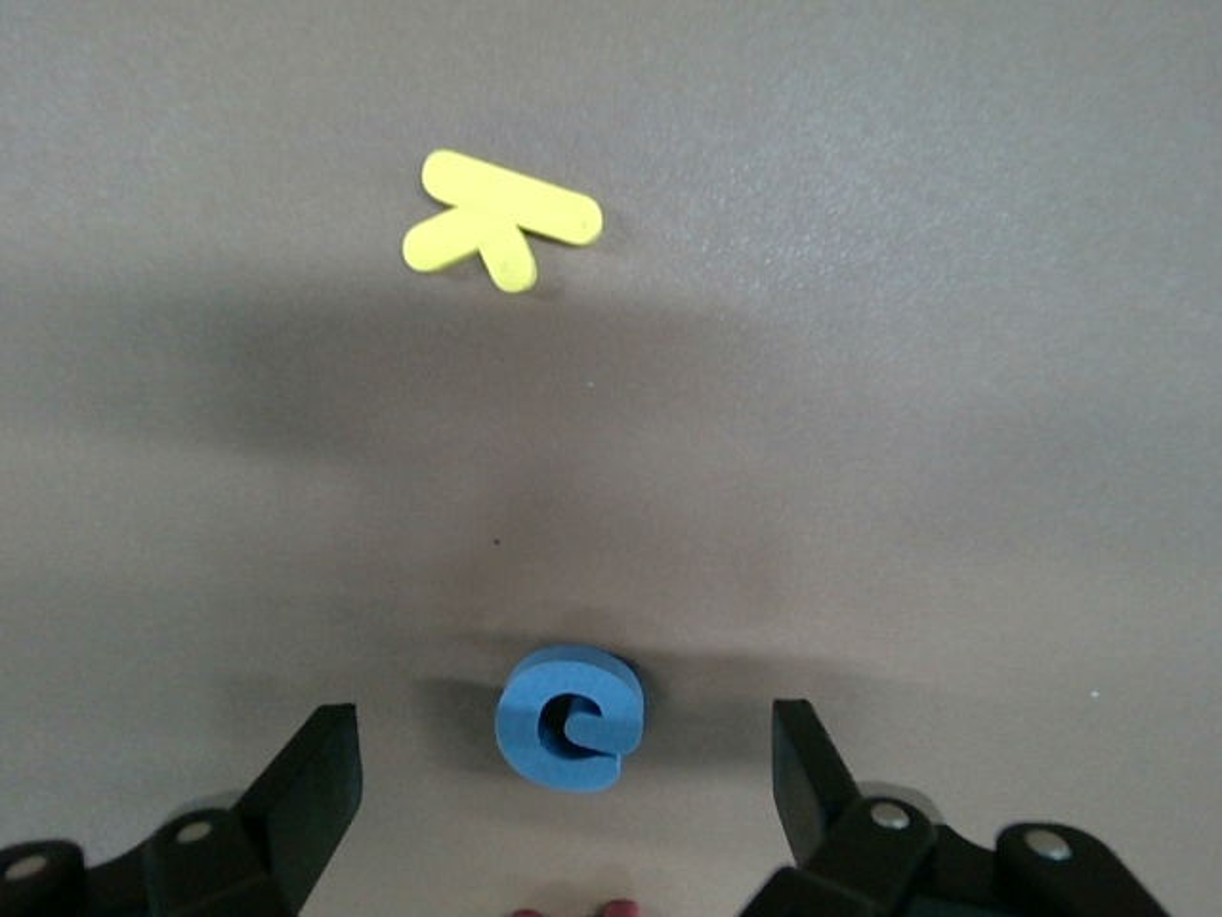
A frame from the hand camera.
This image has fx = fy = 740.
Edge to edge, how wide is the blue letter near column 569, row 717, in inches? Just the number. -> 1.2
Quick one: the yellow letter near column 503, row 220 or the blue letter near column 569, row 717, which is farther out from the camera? -> blue letter
